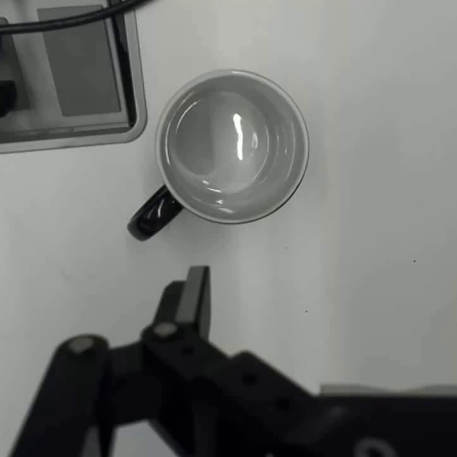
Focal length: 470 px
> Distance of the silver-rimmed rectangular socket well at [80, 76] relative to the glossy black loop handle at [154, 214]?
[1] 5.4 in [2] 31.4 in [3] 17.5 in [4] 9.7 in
[1] 5.4 in
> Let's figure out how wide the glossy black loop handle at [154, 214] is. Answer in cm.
1.8 cm
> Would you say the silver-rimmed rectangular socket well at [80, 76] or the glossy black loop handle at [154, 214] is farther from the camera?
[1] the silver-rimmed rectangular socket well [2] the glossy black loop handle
[1] the silver-rimmed rectangular socket well
